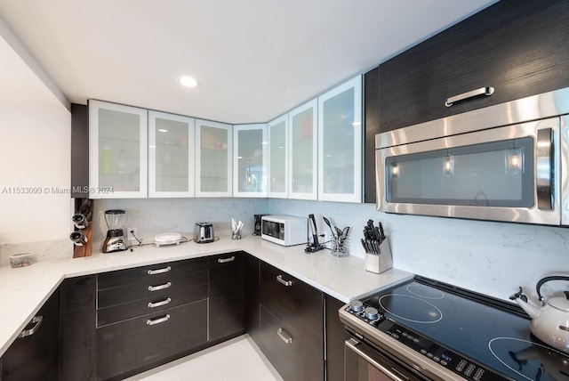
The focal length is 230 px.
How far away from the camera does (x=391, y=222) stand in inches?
65.1

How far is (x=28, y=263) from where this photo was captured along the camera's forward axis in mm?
1733

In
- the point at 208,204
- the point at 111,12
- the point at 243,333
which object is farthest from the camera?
the point at 208,204

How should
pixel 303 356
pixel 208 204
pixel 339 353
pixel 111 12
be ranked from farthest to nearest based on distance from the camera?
pixel 208 204 → pixel 303 356 → pixel 339 353 → pixel 111 12

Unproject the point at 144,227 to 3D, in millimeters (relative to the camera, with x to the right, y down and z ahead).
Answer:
(-1425, 375, 2338)

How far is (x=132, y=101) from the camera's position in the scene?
1914 mm

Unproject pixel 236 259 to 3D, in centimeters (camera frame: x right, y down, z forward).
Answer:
(-46, 67, 222)

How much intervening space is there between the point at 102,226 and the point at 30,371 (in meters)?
1.24

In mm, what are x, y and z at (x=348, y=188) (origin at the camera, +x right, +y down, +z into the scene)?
(443, -16, 1603)

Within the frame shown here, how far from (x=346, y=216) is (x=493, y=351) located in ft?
4.13

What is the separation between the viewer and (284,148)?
227cm

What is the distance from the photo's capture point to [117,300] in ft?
5.61

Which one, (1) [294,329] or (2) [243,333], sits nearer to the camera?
(1) [294,329]

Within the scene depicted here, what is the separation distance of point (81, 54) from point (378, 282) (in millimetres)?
2136

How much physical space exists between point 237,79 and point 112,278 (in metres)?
1.70

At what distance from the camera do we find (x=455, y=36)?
999 millimetres

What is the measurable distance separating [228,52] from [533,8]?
127cm

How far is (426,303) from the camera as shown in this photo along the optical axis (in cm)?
117

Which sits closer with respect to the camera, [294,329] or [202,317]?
[294,329]

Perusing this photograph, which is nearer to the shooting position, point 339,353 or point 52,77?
point 339,353

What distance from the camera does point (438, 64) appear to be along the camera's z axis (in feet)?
3.44

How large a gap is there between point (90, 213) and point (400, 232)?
2562mm

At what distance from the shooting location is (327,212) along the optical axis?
2.20m
